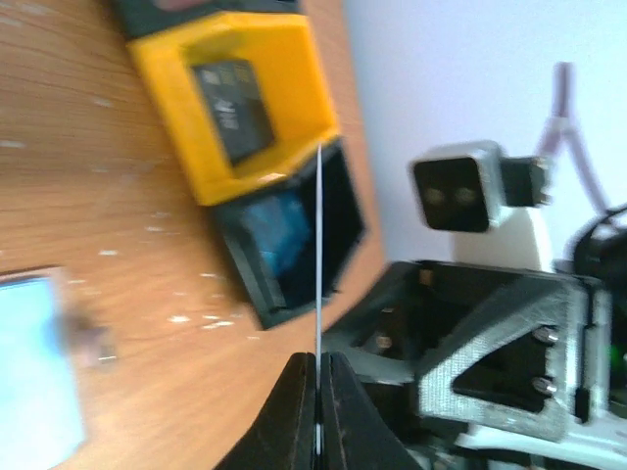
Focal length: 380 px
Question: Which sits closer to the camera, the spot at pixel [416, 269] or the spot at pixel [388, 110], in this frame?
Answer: The spot at pixel [416, 269]

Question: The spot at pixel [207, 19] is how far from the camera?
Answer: 261 millimeters

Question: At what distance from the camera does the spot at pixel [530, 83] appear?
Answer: 635 millimeters

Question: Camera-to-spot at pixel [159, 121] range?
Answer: 297 millimeters

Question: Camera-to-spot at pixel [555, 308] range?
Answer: 149 millimeters

